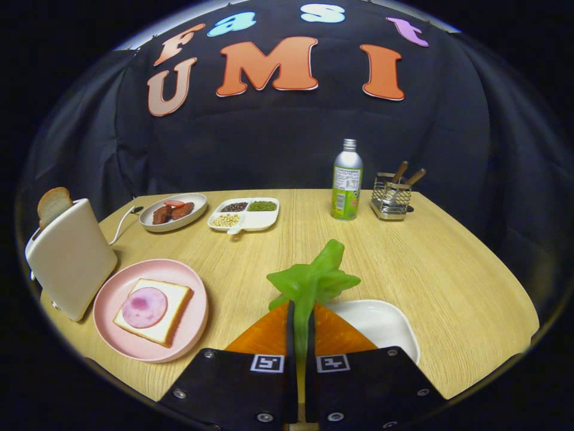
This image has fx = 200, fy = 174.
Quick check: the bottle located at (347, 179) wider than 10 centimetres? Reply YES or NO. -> NO.
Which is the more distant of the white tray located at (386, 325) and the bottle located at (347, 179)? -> bottle
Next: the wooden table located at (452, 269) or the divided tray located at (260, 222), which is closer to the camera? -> wooden table
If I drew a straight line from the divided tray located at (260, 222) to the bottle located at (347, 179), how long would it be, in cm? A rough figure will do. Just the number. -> 22
